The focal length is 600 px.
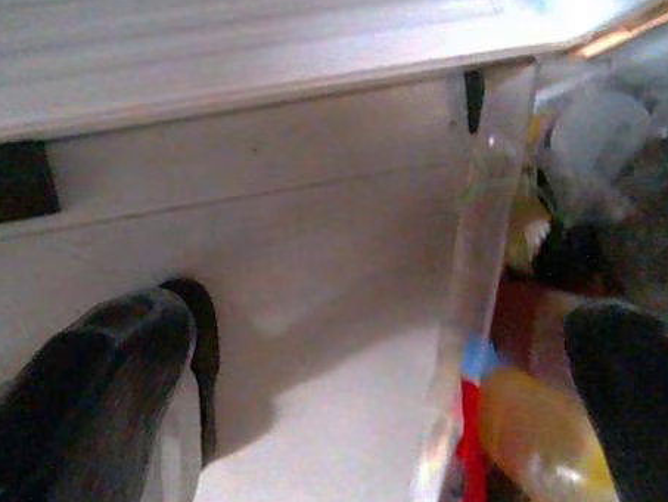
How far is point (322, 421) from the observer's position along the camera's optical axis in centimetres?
65.9

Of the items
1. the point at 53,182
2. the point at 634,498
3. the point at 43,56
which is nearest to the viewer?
the point at 634,498

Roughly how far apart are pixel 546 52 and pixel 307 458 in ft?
1.578

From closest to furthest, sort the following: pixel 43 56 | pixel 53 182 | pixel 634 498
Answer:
pixel 634 498 < pixel 43 56 < pixel 53 182

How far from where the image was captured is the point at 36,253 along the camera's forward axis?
586 mm

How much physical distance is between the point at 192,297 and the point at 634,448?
1.812 feet

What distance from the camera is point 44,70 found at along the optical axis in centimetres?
46.7

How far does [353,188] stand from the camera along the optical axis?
0.636 meters

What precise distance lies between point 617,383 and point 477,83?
1.796ft

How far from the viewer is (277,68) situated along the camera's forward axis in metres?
0.493

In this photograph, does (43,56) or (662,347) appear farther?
(43,56)

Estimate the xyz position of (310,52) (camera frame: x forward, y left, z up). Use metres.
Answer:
(0.495, 0.020, 0.164)

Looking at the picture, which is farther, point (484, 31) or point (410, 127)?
point (410, 127)

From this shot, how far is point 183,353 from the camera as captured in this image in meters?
0.095

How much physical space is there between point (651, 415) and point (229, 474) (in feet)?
2.067

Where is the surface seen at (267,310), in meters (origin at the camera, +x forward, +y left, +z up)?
(0.635, 0.072, -0.065)

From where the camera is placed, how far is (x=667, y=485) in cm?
7.6

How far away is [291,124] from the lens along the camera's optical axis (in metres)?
0.599

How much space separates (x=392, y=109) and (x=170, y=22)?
242mm

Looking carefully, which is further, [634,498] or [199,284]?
[199,284]

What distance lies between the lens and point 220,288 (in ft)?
2.040

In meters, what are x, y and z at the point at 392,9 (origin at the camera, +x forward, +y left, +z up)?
(0.499, -0.049, 0.201)

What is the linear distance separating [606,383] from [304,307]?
55.9 centimetres
